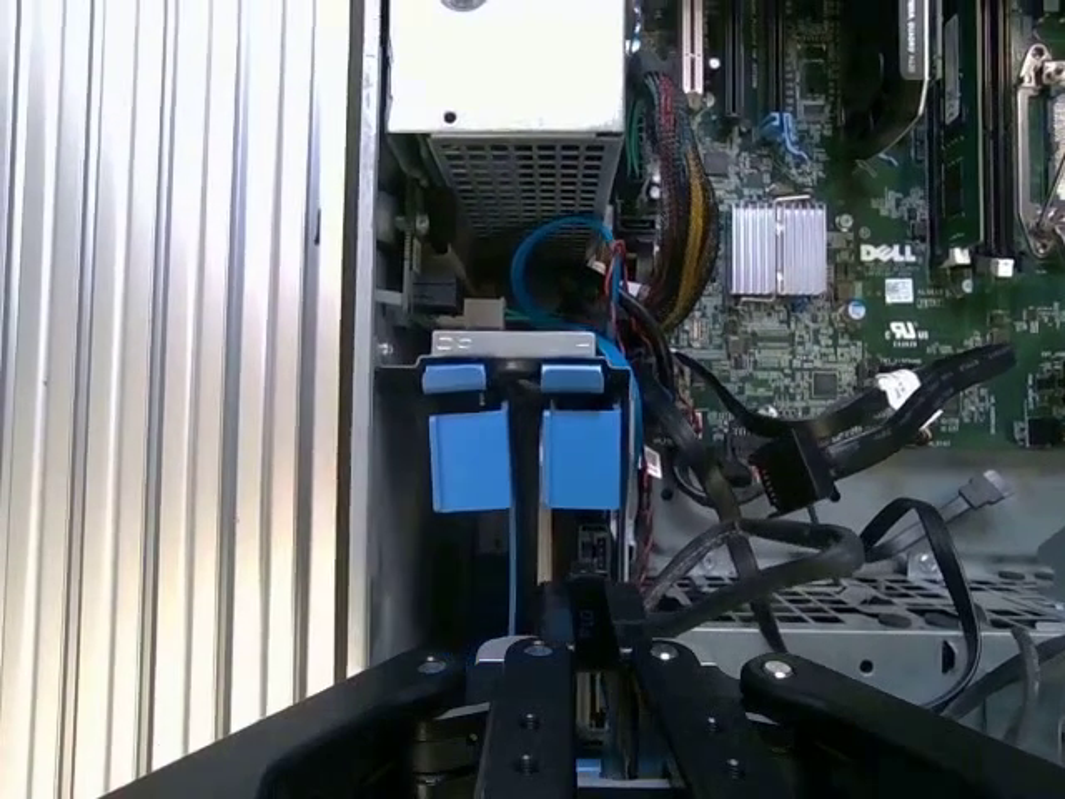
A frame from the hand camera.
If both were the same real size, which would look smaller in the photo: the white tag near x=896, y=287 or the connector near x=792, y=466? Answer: The white tag.
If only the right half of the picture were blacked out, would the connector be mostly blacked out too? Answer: Yes.
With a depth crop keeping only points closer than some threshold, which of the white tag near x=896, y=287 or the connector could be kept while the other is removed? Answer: The connector.
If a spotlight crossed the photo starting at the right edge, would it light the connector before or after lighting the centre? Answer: Before.
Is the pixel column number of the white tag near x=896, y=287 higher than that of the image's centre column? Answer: Yes.
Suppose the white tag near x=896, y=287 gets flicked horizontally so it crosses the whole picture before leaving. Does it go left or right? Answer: Left.
